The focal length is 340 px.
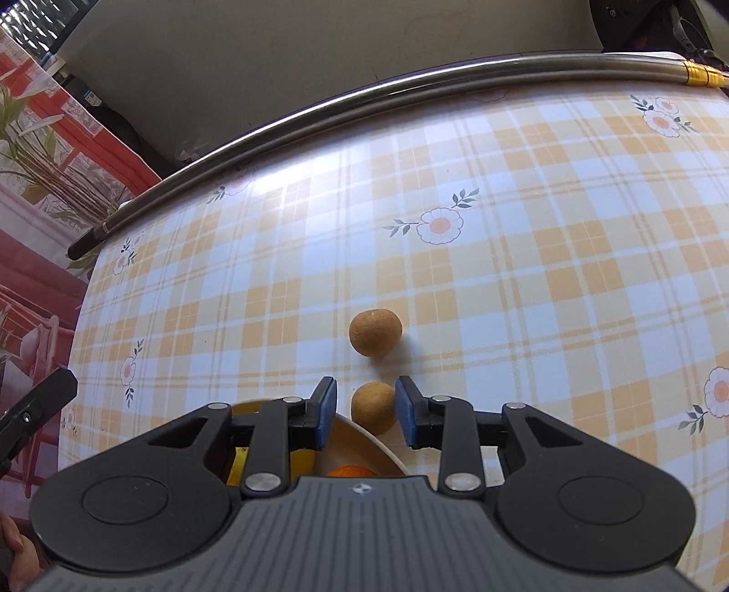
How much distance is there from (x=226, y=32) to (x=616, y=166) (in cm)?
132.4

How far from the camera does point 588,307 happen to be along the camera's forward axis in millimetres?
161

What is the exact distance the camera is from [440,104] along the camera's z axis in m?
0.271

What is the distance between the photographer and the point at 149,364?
0.896ft

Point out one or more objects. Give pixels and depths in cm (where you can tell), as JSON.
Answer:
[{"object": "red plant-print curtain", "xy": [41, 191]}, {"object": "cream bowl", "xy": [365, 437], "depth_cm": 15.4}]

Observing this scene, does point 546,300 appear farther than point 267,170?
No

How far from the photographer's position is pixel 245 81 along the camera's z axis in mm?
1101

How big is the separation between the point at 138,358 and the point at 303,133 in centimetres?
28.1

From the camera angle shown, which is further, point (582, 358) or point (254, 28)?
point (254, 28)

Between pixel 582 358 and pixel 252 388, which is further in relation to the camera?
pixel 252 388

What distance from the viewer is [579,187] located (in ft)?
0.621

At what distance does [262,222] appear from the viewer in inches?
11.31

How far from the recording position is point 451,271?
20.2cm

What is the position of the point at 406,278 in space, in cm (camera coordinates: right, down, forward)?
(2.8, -1.4, 21.2)

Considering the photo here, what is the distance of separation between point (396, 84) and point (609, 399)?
0.985 ft

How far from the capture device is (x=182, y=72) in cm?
100.3

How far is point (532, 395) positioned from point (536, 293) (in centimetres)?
5.8

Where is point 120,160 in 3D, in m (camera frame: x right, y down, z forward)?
(-0.658, -0.380, 0.695)
